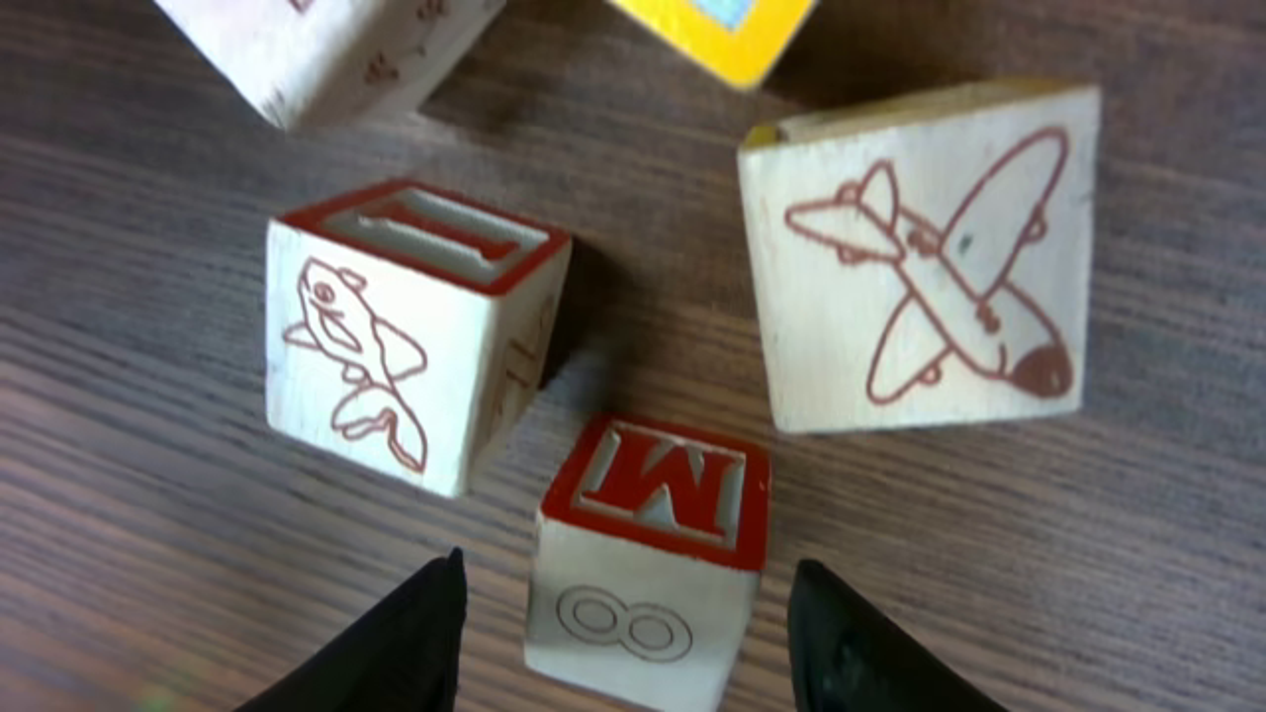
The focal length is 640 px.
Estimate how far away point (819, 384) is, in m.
0.066
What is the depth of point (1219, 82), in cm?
7.2
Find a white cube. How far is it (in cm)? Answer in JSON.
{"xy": [416, 277], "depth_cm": 7.1}
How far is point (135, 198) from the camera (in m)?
0.112
